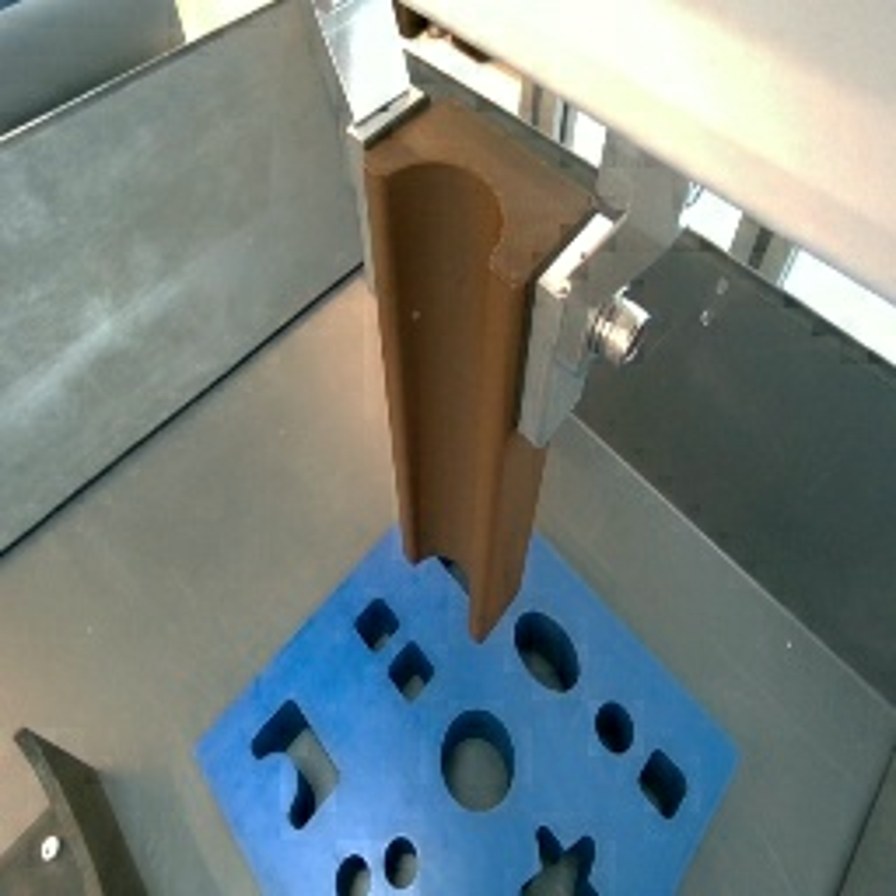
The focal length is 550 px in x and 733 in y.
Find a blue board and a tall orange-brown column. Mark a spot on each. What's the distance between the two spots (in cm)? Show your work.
Blue board: pixel (383, 747), depth ≈ 31.7 cm
Tall orange-brown column: pixel (463, 218), depth ≈ 12.9 cm
Difference in the image plane ≈ 17.6 cm
Depth difference = 31.7 - 12.9 = 18.8 cm
Straight-line distance = sqrt(difference in the image plane^2 + depth difference^2) = sqrt(17.6^2 + 18.8^2) = 25.8 cm
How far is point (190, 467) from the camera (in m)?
0.472
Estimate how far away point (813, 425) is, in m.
0.330
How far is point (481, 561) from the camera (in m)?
0.175
